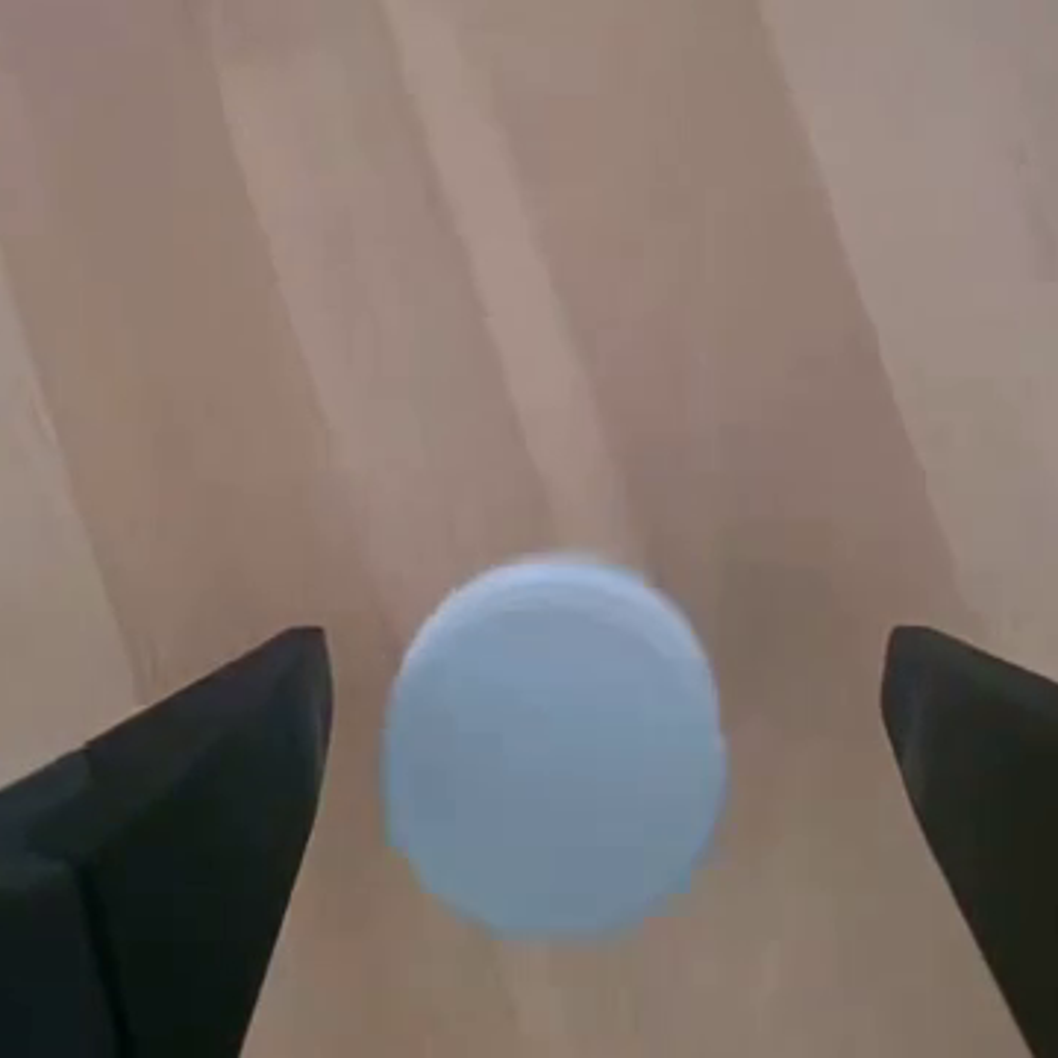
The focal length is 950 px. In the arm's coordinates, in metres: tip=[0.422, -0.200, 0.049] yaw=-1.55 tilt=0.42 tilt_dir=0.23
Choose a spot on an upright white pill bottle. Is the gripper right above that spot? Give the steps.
Upright white pill bottle: at (551, 747)
Spot straight below the gripper: (591, 687)
Gap right in the picture: about -0.004 m
Gap up in the picture: about -0.004 m
Picture right, in the arm's axes = (cos(yaw), sin(yaw)) = (cos(-1.55), sin(-1.55)) = (0.021, -1.000)
Picture up, in the arm's axes = (-sin(yaw), cos(yaw)) = (1.000, 0.021)
Move = gap right * picture right + gap up * picture up = -0.004 * (0.021, -1.000) + (-0.004) * (1.000, 0.021) = (-0.004, 0.004) m
Goal = tip + move = (0.422, -0.200) + (-0.004, 0.004) = (0.418, -0.196) m
Length of the move = sqrt((-0.004)^2 + 0.004^2) = 0.006 m
Lined up (within 0.02 m)? 0.006 < 0.02, so yes
